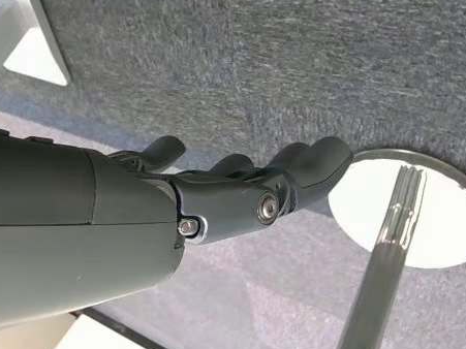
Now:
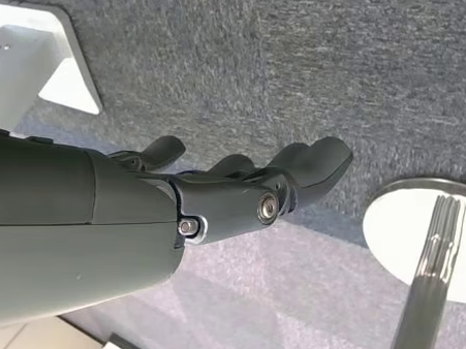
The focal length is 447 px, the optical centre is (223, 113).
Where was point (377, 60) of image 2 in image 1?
[344, 32]
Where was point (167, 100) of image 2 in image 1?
[136, 72]
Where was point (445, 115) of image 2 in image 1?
[408, 87]
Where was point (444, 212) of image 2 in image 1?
[406, 181]
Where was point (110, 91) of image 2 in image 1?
[78, 62]
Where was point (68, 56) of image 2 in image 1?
[34, 25]
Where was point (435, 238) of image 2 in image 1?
[396, 206]
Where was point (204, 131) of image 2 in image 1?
[173, 103]
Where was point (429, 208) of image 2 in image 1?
[392, 178]
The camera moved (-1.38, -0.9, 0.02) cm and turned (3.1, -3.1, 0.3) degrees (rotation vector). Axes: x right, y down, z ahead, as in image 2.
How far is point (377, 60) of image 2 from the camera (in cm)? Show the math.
In image 1: (344, 32)
Lens distortion: small
Corrected for the turn = (344, 32) rotated by (-3.1, 3.1, -0.3) degrees = (369, 55)
Shift in x = 369 - 377 = -8 px, too small to triangulate
Depth ≈ 69.2 cm
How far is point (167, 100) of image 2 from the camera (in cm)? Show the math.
In image 1: (136, 72)
Lens distortion: small
Corrected for the turn = (136, 72) rotated by (-3.1, 3.1, -0.3) degrees = (161, 97)
Shift in x = 161 - 167 = -6 px, too small to triangulate
Depth ≈ 100.4 cm
